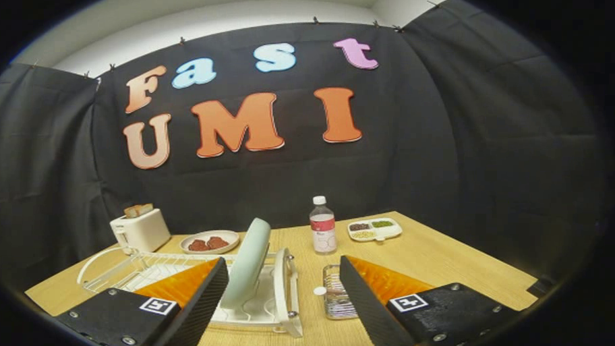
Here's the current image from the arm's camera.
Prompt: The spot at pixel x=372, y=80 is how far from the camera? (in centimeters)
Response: roughly 77.3 centimeters

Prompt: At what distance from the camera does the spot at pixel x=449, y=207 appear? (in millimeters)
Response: roughly 809 millimeters

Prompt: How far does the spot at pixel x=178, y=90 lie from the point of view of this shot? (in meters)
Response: roughly 0.710 meters

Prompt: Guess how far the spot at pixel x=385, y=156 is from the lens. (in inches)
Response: roughly 31.0 inches

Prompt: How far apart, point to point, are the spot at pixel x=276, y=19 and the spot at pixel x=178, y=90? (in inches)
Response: roughly 22.2 inches

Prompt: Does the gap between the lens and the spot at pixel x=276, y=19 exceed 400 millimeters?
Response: yes

